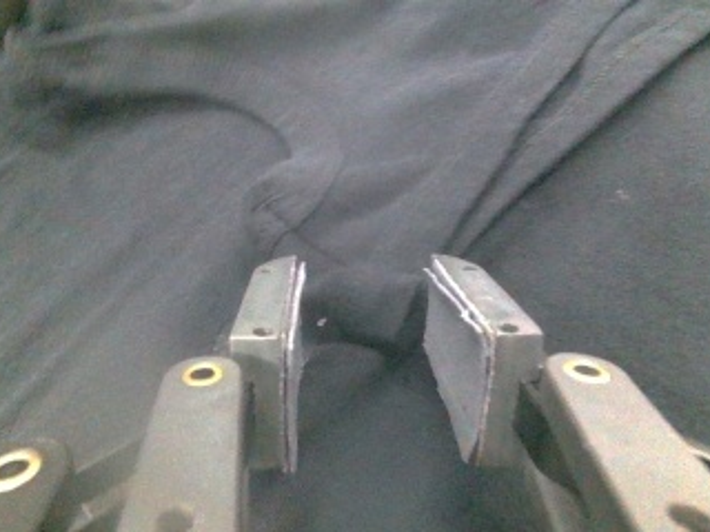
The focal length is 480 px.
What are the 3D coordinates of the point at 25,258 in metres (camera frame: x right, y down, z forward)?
(-0.109, -0.003, 0.152)

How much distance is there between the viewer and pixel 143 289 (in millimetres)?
134

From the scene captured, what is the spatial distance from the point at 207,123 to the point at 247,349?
0.126m

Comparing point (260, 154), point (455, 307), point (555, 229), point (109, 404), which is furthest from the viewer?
point (260, 154)

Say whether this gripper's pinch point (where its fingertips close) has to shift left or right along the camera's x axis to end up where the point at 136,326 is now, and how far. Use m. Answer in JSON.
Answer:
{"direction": "left", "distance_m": 0.060}

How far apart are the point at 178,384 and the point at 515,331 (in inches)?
1.92

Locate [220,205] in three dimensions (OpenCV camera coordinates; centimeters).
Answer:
(-4.4, -2.0, 15.4)

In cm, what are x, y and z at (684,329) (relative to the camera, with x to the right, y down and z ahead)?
(7.0, 1.4, 10.8)

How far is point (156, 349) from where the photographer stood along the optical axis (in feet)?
0.399

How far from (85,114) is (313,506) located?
16.8 cm

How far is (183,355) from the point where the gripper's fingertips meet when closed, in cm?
4.9

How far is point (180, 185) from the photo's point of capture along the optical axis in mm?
161

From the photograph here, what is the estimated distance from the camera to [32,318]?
13.1 cm

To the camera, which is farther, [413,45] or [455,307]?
[413,45]

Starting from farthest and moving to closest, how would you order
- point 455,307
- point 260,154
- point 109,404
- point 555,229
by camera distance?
point 260,154 > point 555,229 > point 109,404 > point 455,307

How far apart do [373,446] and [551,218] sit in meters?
0.079

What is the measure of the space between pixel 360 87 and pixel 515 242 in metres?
0.082

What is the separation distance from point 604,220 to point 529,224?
0.061 feet

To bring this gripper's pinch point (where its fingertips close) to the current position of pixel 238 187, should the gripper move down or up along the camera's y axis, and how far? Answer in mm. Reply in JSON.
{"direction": "up", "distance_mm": 33}

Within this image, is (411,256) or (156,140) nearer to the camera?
(411,256)

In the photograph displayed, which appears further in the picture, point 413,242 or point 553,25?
point 553,25

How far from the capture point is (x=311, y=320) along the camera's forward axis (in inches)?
4.38

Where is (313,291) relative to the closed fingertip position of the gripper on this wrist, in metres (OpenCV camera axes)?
(-0.011, 0.000, 0.001)

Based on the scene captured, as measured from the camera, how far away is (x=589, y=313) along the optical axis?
0.114 metres

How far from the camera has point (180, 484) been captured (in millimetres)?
48

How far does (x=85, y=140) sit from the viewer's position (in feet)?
0.581

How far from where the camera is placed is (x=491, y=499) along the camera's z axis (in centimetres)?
9.5
